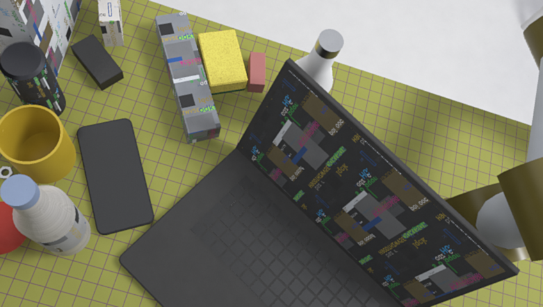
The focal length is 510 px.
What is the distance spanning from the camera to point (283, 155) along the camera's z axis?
26.91 inches

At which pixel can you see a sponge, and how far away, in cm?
[222, 61], 76.5 cm

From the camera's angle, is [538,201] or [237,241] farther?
[237,241]

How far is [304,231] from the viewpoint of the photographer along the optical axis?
725mm

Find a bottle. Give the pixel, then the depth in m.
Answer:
(46, 215), 0.517 m

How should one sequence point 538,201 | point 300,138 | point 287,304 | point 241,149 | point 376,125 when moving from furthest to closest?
point 376,125 > point 241,149 > point 287,304 > point 300,138 > point 538,201

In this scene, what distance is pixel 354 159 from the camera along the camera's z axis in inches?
23.61

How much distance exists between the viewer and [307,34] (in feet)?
5.65

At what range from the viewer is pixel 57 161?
64.6 cm

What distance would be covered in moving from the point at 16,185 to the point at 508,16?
191.1cm

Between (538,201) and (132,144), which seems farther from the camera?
(132,144)

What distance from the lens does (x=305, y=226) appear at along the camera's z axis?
729 mm

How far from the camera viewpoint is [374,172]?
1.939 feet

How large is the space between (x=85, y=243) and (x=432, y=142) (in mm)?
548

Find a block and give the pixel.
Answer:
(256, 72)

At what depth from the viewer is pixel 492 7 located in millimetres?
1909

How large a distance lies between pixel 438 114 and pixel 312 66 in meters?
0.33

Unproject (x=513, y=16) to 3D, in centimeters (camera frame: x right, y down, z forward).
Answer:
(91.5, -51.6, 191.4)

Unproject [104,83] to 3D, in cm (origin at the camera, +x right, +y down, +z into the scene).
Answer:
(-24.3, -10.2, 73.8)

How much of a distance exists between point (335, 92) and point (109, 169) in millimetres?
371
